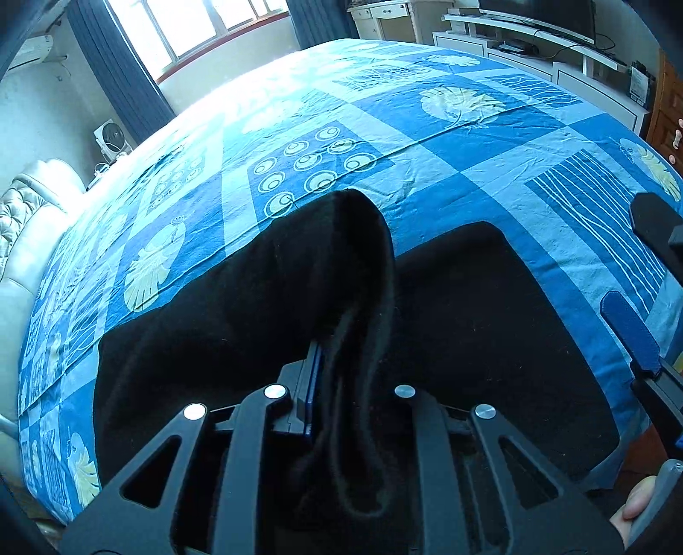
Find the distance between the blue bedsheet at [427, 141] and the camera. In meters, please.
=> 0.239 m
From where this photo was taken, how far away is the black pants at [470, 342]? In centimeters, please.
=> 10.5 cm
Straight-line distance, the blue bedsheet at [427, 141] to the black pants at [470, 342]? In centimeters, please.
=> 21.9 cm
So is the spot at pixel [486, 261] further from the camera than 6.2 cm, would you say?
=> yes
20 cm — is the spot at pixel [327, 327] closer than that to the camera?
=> yes
